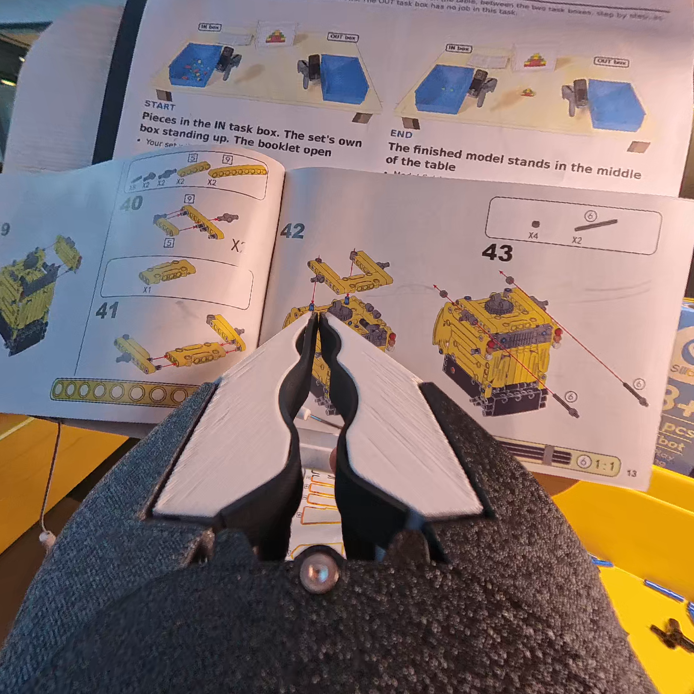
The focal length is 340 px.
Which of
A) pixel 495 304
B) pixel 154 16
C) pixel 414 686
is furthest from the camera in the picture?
pixel 154 16

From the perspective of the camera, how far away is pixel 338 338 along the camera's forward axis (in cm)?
11.6

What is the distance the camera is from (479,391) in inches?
6.40

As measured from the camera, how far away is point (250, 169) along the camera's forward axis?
6.20 inches

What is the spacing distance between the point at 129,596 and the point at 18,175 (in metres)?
0.24

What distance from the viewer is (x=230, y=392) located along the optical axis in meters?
0.09

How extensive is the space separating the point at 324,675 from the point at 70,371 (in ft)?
0.51

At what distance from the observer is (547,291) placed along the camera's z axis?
0.16 meters

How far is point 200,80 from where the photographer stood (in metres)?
0.18

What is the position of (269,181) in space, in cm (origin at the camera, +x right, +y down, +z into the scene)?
(-3.8, -7.9, 16.3)

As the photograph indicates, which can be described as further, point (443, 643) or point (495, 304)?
point (495, 304)

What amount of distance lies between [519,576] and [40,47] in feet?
1.04

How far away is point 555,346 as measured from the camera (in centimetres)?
16.1

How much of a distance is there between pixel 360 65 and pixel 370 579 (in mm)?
221

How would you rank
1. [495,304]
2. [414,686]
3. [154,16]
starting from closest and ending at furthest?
[414,686], [495,304], [154,16]

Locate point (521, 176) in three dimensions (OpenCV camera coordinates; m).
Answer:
(0.083, -0.082, 0.174)

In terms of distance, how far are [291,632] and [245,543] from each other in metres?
0.02

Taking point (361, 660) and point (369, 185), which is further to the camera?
point (369, 185)

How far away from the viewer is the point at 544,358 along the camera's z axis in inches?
6.34

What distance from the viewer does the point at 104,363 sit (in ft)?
0.45

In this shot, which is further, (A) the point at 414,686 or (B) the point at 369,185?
(B) the point at 369,185

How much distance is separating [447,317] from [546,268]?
48 millimetres

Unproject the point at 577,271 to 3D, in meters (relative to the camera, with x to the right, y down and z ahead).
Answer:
(0.101, -0.033, 0.161)
